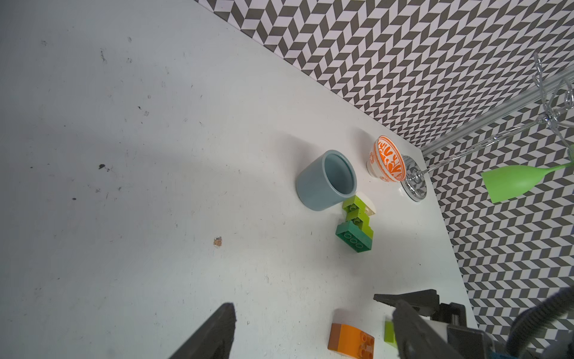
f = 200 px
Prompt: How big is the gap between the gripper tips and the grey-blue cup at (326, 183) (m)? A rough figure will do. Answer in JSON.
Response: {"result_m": 0.21}

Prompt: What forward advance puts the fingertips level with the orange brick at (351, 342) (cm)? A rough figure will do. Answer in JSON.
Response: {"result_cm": 10}

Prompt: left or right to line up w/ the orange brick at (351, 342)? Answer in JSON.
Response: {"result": "right"}

